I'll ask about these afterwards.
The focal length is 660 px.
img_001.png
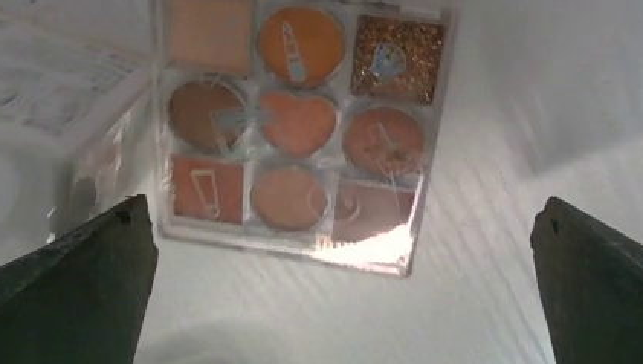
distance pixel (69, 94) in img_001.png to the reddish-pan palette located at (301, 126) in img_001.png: 5.0 cm.
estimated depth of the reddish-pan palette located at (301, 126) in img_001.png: 15.2 cm.
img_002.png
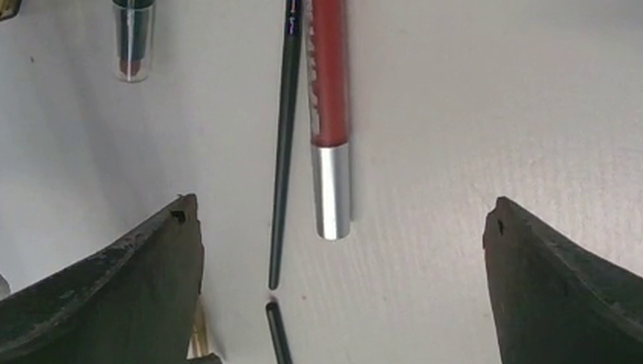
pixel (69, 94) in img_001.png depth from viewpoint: 13.0 cm.
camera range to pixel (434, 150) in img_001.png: 15.3 cm.
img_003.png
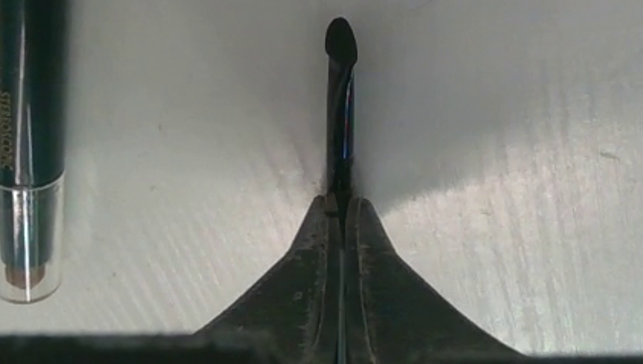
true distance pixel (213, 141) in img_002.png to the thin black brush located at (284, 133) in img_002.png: 4.8 cm.
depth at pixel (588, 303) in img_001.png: 11.6 cm.
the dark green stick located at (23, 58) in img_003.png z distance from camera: 12.9 cm.
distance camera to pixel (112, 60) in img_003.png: 14.0 cm.
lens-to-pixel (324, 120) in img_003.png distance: 14.0 cm.
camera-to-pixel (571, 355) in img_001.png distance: 12.5 cm.
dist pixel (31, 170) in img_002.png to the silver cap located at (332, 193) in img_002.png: 25.4 cm.
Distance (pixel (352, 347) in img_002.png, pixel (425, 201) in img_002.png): 9.1 cm.
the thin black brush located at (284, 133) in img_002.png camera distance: 25.7 cm.
